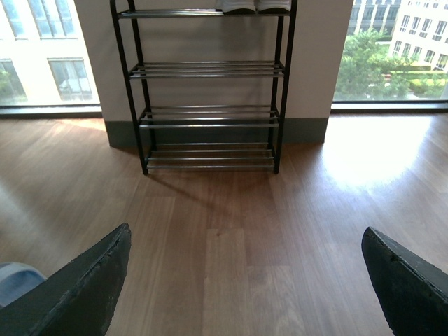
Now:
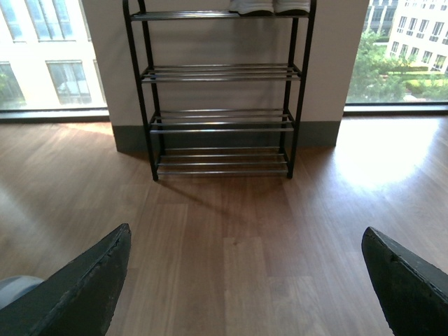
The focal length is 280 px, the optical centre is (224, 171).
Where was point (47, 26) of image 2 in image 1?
[49, 24]
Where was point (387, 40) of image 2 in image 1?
[390, 39]
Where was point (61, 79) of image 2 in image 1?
[63, 77]
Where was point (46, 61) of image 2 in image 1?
[48, 59]
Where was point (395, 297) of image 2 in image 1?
on the gripper
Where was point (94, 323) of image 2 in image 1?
on the gripper
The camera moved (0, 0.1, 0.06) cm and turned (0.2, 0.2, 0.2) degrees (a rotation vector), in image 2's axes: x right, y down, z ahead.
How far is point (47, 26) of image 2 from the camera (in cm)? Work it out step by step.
In image 1: (49, 24)
Lens distortion: small
Without the rotation = (49, 24) rotated by (-0.2, -0.2, -0.2) degrees = (47, 26)
Disparity in x = 47 - 47 = 0 px, too small to triangulate
Depth by eye: about 124.0 cm
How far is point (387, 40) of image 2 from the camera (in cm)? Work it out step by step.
In image 1: (390, 39)
Lens distortion: small
Without the rotation = (390, 39) rotated by (-0.2, -0.2, -0.2) degrees = (388, 40)
Disparity in x = 388 - 387 = 1 px, too small to triangulate
Depth by eye: about 133.8 cm
